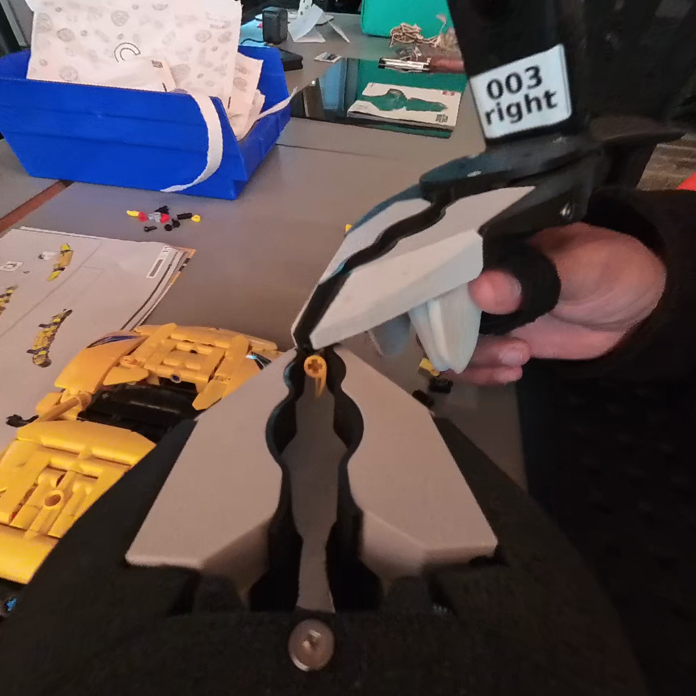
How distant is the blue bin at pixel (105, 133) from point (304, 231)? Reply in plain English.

The actual distance between point (304, 231) and the blue bin at pixel (105, 133) is close to 9.2in.

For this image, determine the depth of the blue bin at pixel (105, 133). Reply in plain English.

The z-distance from the camera to the blue bin at pixel (105, 133) is 15.8in.

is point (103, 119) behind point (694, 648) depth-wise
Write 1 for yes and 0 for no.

1

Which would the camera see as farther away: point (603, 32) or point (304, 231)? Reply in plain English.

Out of point (603, 32) and point (304, 231), the one further from the camera is point (603, 32).

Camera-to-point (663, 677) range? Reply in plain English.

The distance from the camera to point (663, 677) comes out to 5.9in.

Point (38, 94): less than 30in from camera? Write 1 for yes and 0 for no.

1

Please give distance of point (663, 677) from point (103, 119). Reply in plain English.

The Euclidean distance from point (663, 677) to point (103, 119) measures 22.8in.

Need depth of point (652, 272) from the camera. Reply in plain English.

In camera coordinates, point (652, 272) has a depth of 7.8in.

